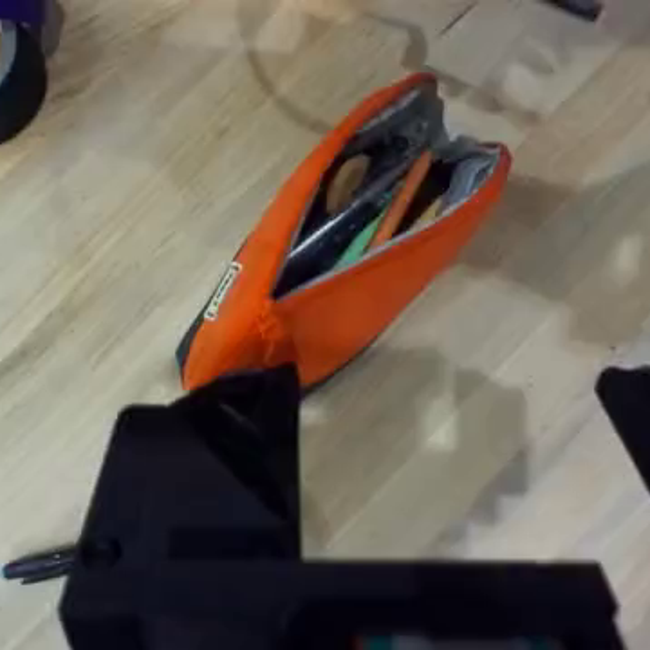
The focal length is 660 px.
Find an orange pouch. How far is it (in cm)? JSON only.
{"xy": [311, 297], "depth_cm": 33.3}
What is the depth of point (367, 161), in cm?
40.4
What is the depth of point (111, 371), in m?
0.422
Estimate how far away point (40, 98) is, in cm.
43.8
